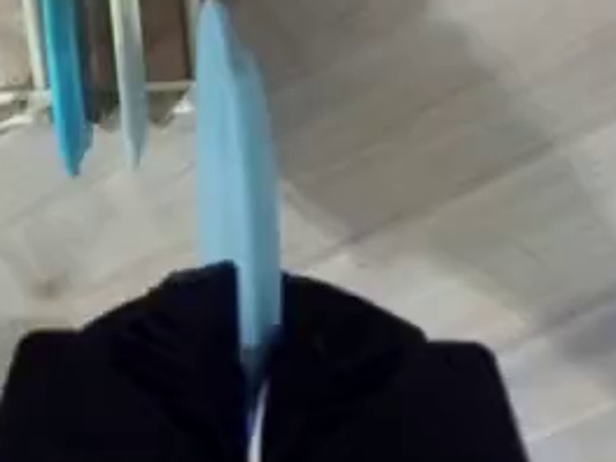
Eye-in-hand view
Camera-to-spot at (570, 267) range? Tell me briefly. Roughly 45.3 cm.
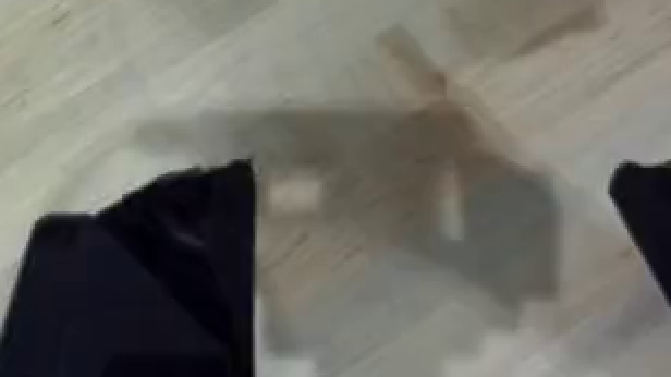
Camera-to-spot at (384, 44) range? Tell me briefly. Roughly 42.6 cm.
